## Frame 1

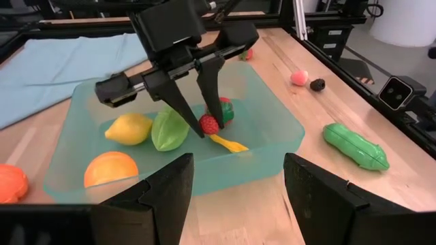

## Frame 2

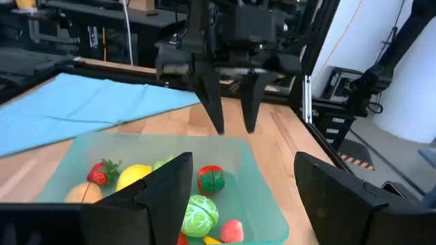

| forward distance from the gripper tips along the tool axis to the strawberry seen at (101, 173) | 16.7 centimetres. |
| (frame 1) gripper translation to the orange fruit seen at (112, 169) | Left 11.6 centimetres / down 5.9 centimetres / forward 9.0 centimetres. |
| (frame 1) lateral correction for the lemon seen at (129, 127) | Left 12.7 centimetres. |
